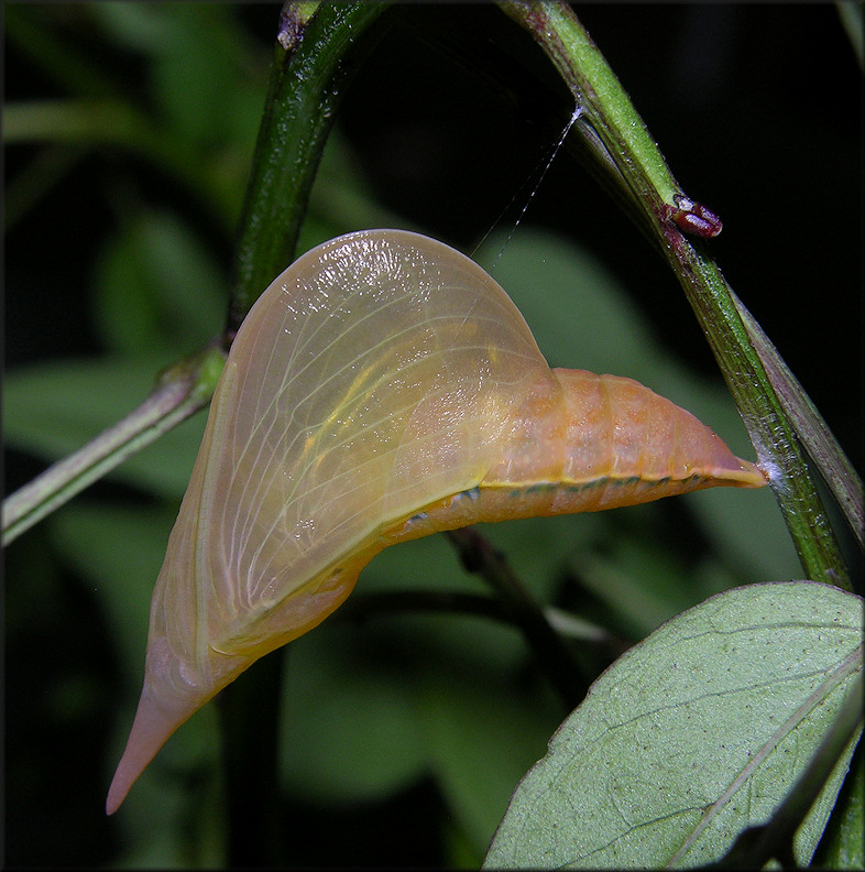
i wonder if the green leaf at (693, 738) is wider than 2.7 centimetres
No
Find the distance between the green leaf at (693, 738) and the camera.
About 5.8 centimetres.
